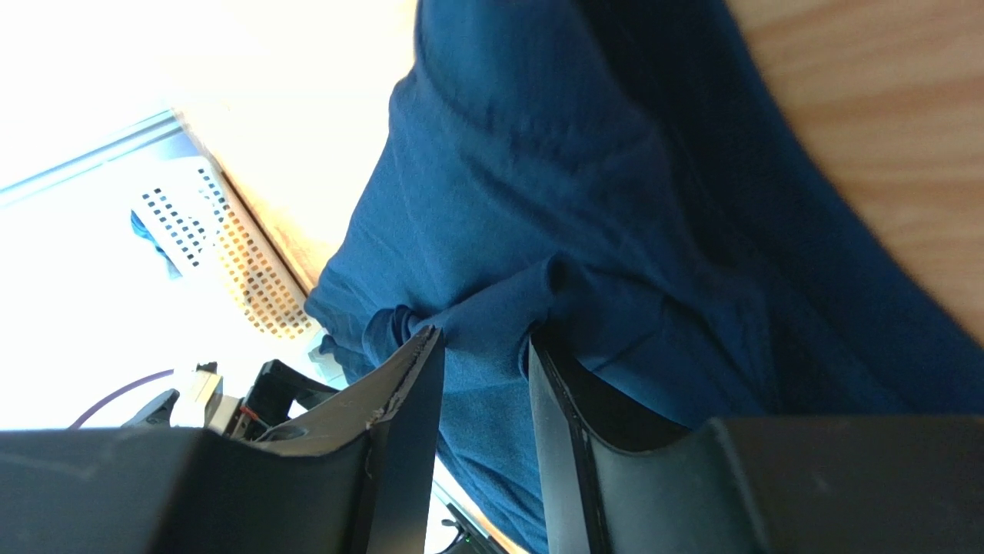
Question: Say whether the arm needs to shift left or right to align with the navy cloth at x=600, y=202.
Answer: Right.

